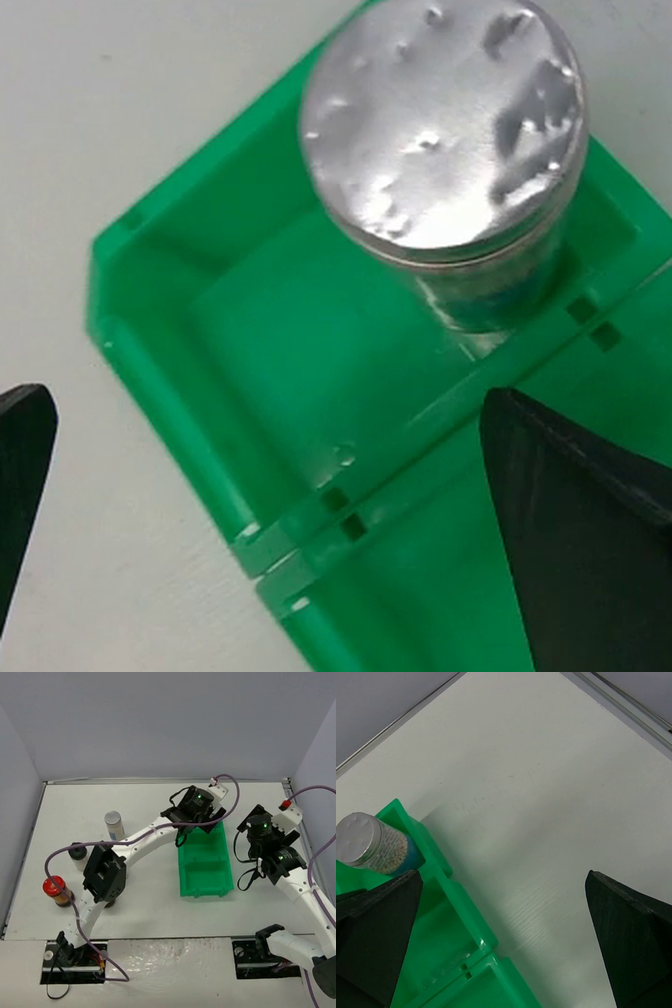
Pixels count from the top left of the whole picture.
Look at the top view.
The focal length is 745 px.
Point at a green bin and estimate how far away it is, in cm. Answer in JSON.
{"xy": [179, 287], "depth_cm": 29.7}
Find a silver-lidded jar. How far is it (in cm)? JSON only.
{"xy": [444, 116], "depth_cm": 14.3}
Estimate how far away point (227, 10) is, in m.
0.326
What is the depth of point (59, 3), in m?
0.351
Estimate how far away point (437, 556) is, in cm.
27.9
